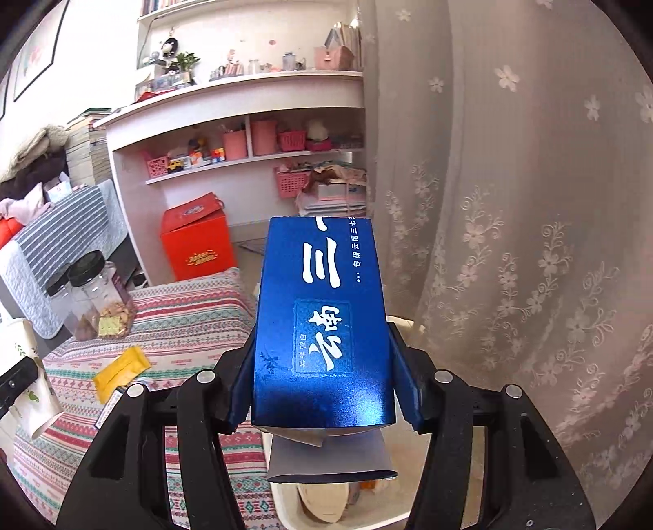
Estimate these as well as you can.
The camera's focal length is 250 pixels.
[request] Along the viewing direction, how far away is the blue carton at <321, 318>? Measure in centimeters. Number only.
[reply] 10.5
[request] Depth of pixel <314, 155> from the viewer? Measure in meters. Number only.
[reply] 1.106
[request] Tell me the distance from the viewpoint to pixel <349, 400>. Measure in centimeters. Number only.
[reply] 8.7
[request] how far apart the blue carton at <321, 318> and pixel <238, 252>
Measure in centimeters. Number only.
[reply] 114.2
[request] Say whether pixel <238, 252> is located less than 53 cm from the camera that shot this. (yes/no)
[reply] no
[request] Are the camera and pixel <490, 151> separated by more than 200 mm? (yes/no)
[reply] yes
